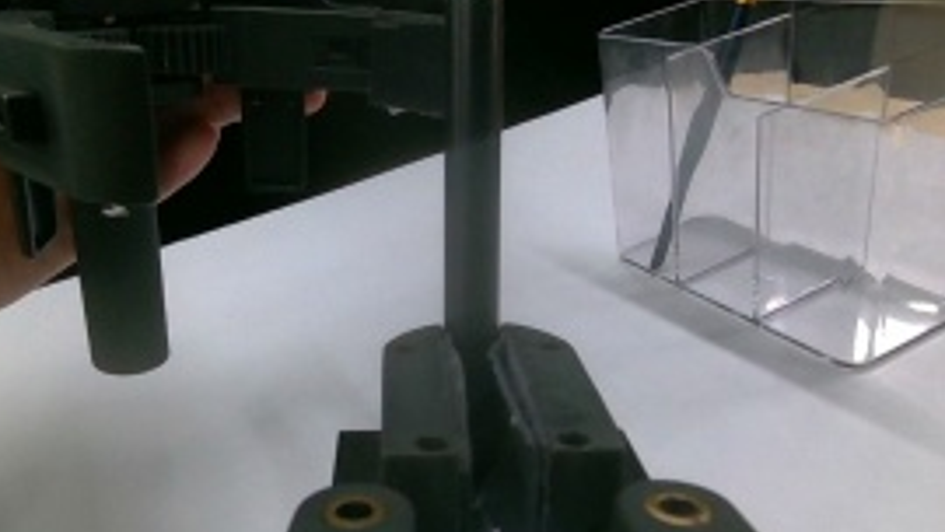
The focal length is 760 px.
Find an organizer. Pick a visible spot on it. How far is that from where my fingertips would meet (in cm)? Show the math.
Where the fingertips would meet: at (464, 389), depth ~ 11.2 cm
Organizer: at (810, 113), depth ~ 22.1 cm
Forward = object depth - fingertip depth = 22.1 - 11.2 = 10.9 cm
Right of the fingertips ~ 11.0 cm
Down from the fingertips ~ -7.4 cm
Straight-line distance = sqrt(forward**2 + right**2 + down**2) = sqrt(10.9**2 + 11.0**2 + (-7.4)**2) = 17.2 cm
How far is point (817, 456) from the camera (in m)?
0.22
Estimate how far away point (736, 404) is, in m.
0.25
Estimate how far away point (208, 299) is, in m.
0.41
